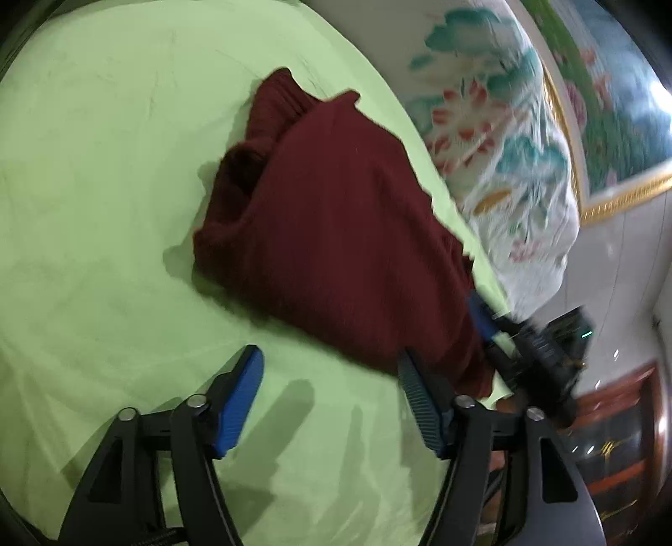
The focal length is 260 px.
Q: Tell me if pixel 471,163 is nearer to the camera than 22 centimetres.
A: no
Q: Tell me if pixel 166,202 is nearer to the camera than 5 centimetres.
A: no
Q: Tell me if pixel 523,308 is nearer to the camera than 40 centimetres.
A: no
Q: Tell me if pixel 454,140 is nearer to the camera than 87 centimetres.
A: yes
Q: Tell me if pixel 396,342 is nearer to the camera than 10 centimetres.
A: no
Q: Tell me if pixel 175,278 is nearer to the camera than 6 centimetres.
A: no
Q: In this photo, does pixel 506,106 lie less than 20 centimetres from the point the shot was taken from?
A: no
